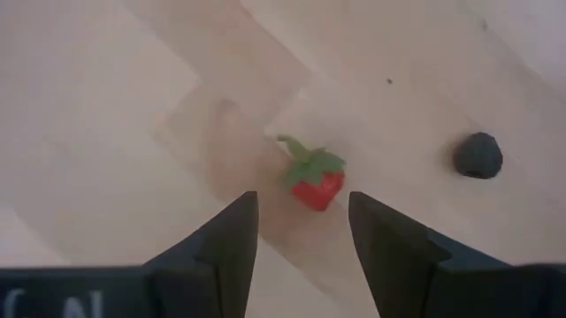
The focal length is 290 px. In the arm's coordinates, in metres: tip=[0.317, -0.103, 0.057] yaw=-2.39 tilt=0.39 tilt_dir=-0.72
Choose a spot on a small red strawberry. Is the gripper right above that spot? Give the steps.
Small red strawberry: at (315, 184)
Spot straight below the gripper: (304, 196)
Error right in the image ≈ 0.005 m
Error up in the image ≈ 0.007 m
Image right, in the arm's axes = (cos(yaw), sin(yaw)) = (cos(-2.39), sin(-2.39)) = (-0.731, -0.683)
Image up, in the arm's axes = (-sin(yaw), cos(yaw)) = (0.683, -0.731)
Move = error right * image right + error up * image up = 0.005 * (-0.731, -0.683) + 0.007 * (0.683, -0.731) = (0.001, -0.009) m
Goal = tip + move = (0.317, -0.103) + (0.001, -0.009) = (0.318, -0.112) m
Distance to move = sqrt(0.001^2 + (-0.009)^2) = 0.009 m
Lined up (within 0.02 m)? 0.009 < 0.02, so yes
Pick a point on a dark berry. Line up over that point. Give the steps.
Dark berry: at (478, 155)
Spot straight below the gripper: (304, 196)
Error right in the image ≈ 0.101 m
Error up in the image ≈ 0.023 m
Image right, in the arm's axes = (cos(yaw), sin(yaw)) = (cos(-2.39), sin(-2.39)) = (-0.731, -0.683)
Image up, in the arm's axes = (-sin(yaw), cos(yaw)) = (0.683, -0.731)
Move = error right * image right + error up * image up = 0.101 * (-0.731, -0.683) + 0.023 * (0.683, -0.731) = (-0.058, -0.086) m
Goal = tip + move = (0.317, -0.103) + (-0.058, -0.086) = (0.259, -0.189) m
Distance to move = sqrt((-0.058)^2 + (-0.086)^2) = 0.104 m
Lined up before the move (within 0.02 m)? 0.104 >= 0.02, so no
